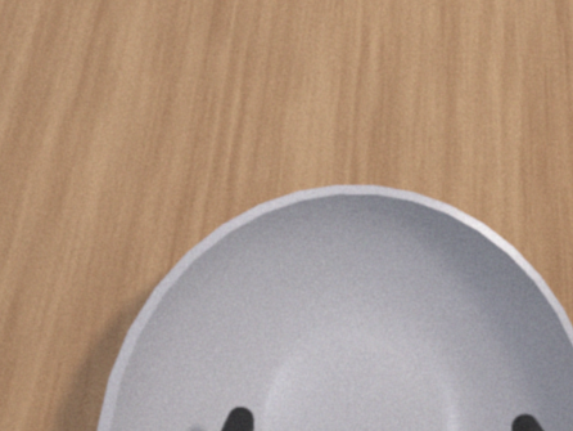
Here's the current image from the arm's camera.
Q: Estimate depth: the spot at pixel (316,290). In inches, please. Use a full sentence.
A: Seen from the camera, the spot at pixel (316,290) lies at a depth of 7 inches.
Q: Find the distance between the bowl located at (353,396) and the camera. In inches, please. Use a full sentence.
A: The bowl located at (353,396) appears at a camera distance of 7 inches.
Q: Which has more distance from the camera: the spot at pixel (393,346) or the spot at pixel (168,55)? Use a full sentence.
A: Of the spot at pixel (168,55) and the spot at pixel (393,346), the one sitting further away is the spot at pixel (168,55).
